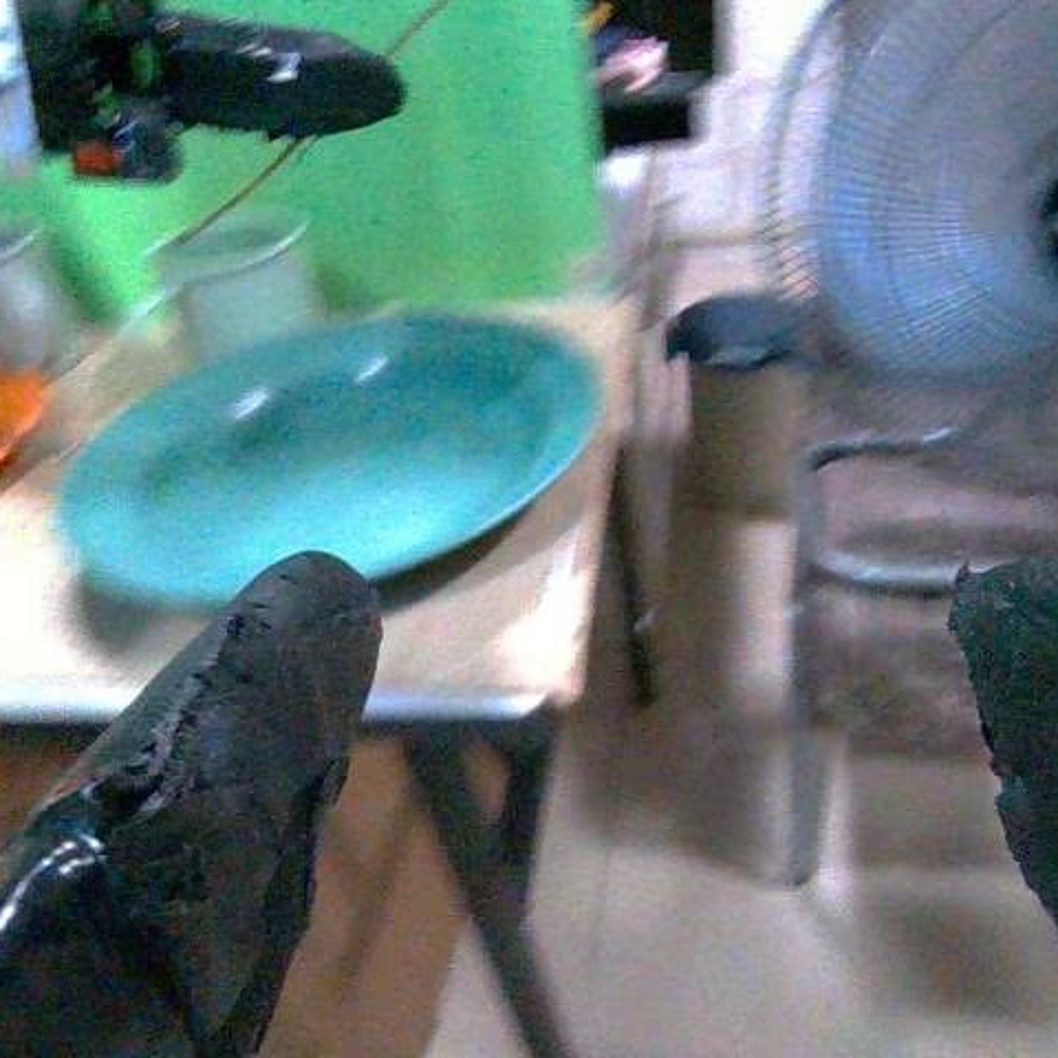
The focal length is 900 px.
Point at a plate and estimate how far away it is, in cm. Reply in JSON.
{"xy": [378, 441], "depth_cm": 41.3}
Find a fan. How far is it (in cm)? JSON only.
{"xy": [1039, 203], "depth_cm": 54.7}
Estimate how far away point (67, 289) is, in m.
0.563
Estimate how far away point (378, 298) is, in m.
0.552
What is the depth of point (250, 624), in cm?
7.5
